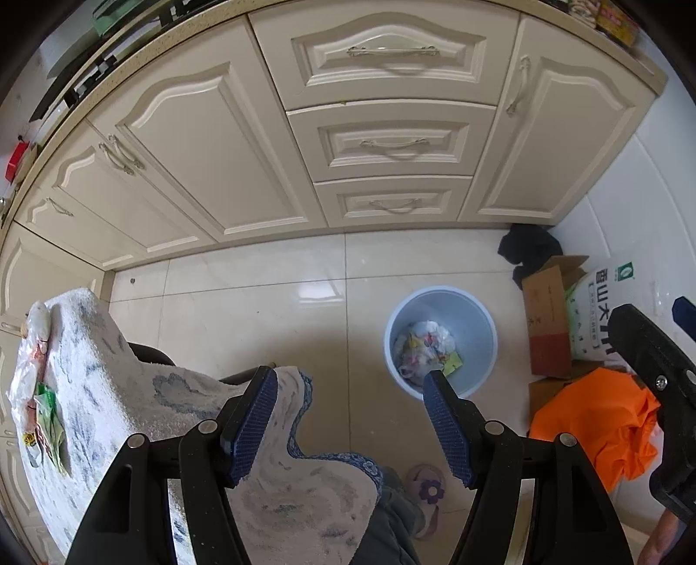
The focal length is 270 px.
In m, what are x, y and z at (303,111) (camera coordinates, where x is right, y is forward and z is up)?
(-0.081, 0.389, 0.347)

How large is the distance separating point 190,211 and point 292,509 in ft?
2.48

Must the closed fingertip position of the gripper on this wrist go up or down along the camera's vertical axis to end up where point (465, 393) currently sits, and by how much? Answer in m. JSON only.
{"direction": "down", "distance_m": 0.132}

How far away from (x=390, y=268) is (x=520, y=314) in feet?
1.47

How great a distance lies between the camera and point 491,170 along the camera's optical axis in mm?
524

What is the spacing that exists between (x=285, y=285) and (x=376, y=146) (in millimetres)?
519

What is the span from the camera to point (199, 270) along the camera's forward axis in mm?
909

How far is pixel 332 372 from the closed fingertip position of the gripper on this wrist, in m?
0.66

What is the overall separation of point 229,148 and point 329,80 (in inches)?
9.89

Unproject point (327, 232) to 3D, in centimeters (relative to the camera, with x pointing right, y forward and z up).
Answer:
(-7.1, 86.1, 24.1)

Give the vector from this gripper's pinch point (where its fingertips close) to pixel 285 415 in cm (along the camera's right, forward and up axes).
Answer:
(-7.3, 16.4, -9.0)

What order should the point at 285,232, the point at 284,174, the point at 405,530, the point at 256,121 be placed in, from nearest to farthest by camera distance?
the point at 405,530
the point at 256,121
the point at 284,174
the point at 285,232

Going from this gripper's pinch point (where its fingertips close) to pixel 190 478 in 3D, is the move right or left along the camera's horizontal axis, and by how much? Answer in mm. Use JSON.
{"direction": "left", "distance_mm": 43}

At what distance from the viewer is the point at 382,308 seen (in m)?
0.80

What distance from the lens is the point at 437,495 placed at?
605 mm

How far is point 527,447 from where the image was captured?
69 millimetres

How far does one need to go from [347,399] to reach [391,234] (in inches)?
20.85

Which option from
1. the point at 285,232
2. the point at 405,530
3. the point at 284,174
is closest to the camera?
the point at 405,530

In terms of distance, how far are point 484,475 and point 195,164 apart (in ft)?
2.21

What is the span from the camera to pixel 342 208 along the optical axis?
2.325ft

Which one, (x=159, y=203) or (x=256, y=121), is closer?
(x=256, y=121)

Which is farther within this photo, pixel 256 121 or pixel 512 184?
pixel 512 184

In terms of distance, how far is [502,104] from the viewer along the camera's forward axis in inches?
13.09

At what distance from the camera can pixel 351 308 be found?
81.4 cm

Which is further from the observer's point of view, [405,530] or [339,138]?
[339,138]

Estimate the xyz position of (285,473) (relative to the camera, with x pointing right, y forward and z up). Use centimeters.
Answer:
(-6.6, 24.1, -17.2)

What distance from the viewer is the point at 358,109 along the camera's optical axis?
0.39 m
